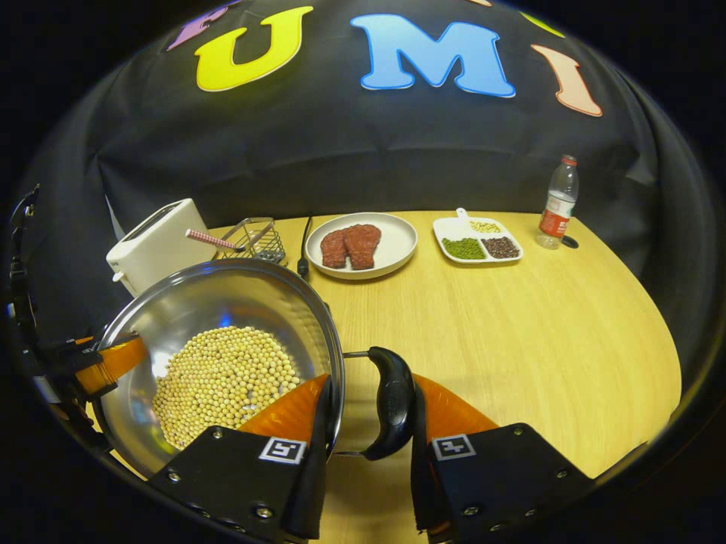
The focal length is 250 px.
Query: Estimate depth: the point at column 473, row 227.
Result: around 45.8 cm
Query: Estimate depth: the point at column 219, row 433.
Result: around 6.0 cm
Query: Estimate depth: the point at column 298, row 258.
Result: around 45.0 cm
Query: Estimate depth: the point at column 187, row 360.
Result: around 20.2 cm
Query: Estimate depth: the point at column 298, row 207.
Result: around 57.9 cm
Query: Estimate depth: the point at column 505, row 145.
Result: around 40.7 cm
